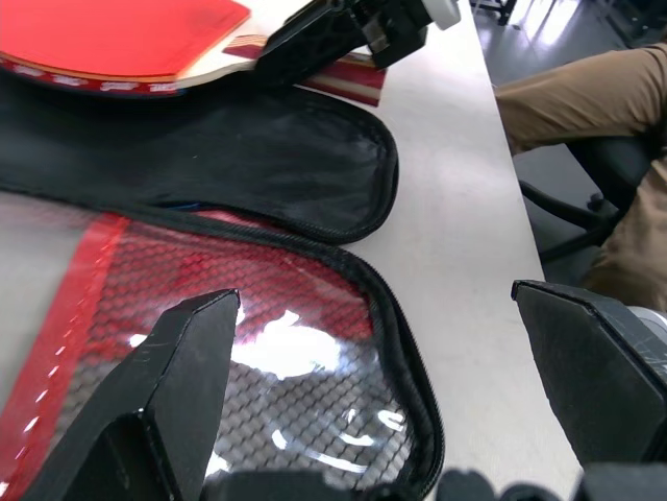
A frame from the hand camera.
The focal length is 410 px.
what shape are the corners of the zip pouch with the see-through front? rounded
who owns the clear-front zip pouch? Can't tell who owns it from the photo.
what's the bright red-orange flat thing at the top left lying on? a pale flat item with a red patterned edge
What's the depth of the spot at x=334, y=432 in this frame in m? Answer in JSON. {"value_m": 0.141}
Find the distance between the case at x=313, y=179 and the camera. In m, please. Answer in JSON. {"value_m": 0.209}
